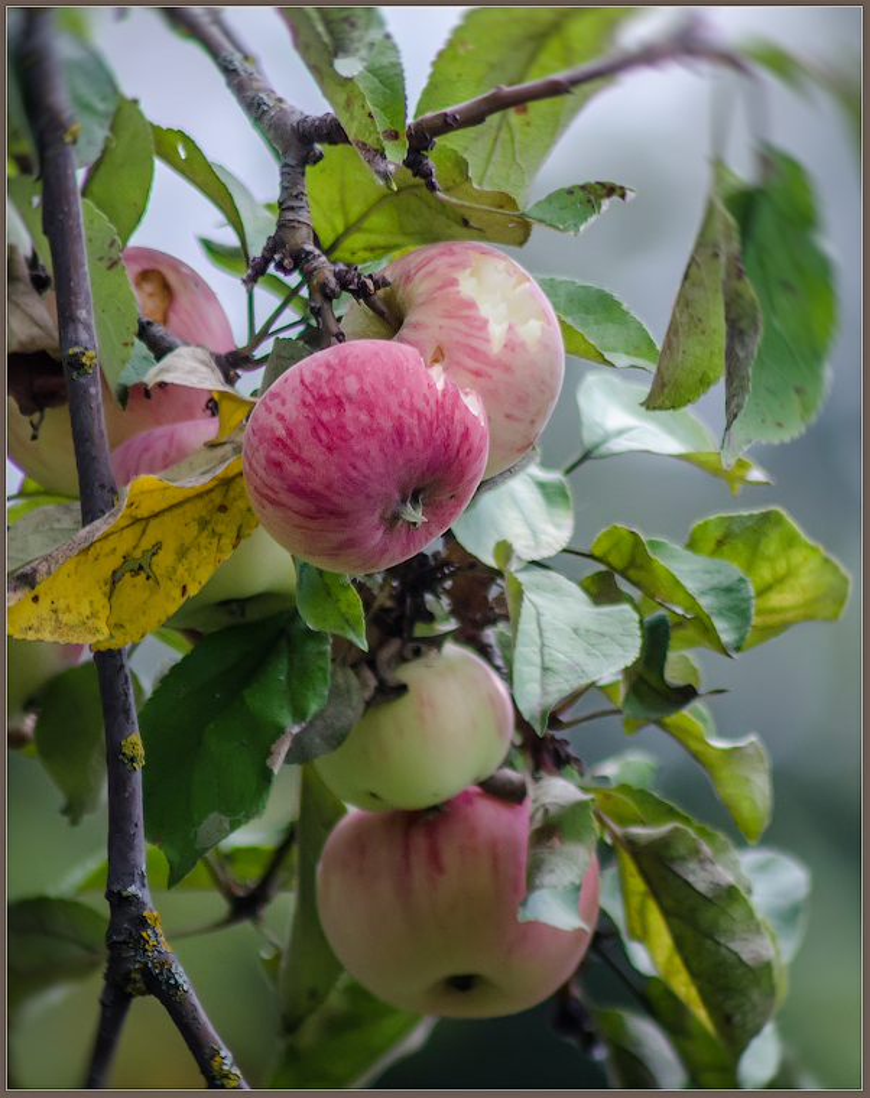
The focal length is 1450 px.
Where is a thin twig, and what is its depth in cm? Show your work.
Location: (116, 681)
Edge pixels: (36, 9), (210, 1085)
Apparent span = sqrt((210 - 36)^2 + (1085 - 9)^2) = 1090 px
Real span: about 23.5 cm
Depth = focal length * real span / apparent span = 1450 * 23.5 / 1090 = 31.3 cm
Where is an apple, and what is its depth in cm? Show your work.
Location: (444, 909)
Edge pixels: (322, 857), (577, 964)
Apparent span = sqrt((577 - 322)^2 + (964 - 857)^2) = 277 px
Real span: about 7.4 cm
Depth = focal length * real span / apparent span = 1450 * 7.4 / 277 = 38.7 cm
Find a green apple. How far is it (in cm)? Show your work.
Location: (425, 736)
Edge pixels: (337, 796), (502, 682)
Apparent span = sqrt((502 - 337)^2 + (796 - 682)^2) = 201 px
Real span: about 5.2 cm
Depth = focal length * real span / apparent span = 1450 * 5.2 / 201 = 37.5 cm
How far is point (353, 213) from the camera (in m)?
0.358
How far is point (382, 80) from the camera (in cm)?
31.8
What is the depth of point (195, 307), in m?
0.373
